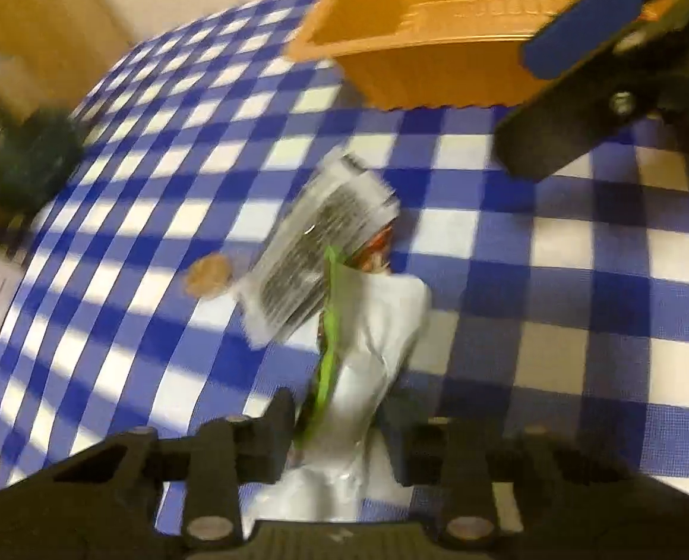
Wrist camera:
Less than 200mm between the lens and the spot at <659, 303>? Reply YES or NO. YES
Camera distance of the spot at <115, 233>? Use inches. roughly 11.8in
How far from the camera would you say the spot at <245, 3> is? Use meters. roughly 0.473m
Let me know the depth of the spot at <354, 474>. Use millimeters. roughly 144mm
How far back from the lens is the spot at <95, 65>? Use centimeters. roughly 50.4cm
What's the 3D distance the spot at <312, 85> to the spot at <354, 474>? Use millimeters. roughly 272mm
